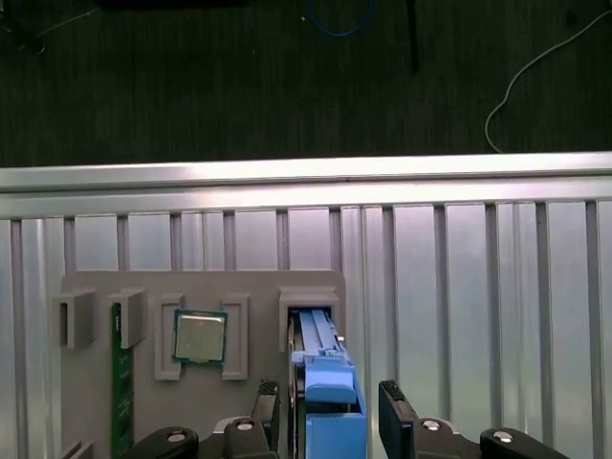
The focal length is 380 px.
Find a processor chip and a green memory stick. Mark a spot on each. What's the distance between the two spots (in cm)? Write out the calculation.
Processor chip: pixel (199, 337), depth ~ 26.0 cm
Green memory stick: pixel (120, 383), depth ~ 25.2 cm
Gap in the image plane ~ 6.0 cm
Depth gap = 26.0 - 25.2 = 0.8 cm
Total distance = sqrt(gap in the image plane**2 + depth gap**2) = sqrt(6.0**2 + 0.8**2) = 6.1 cm
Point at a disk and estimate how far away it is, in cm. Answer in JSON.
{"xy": [325, 383], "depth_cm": 12.9}
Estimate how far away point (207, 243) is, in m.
0.280
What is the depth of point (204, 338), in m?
0.260
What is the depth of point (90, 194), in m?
0.279
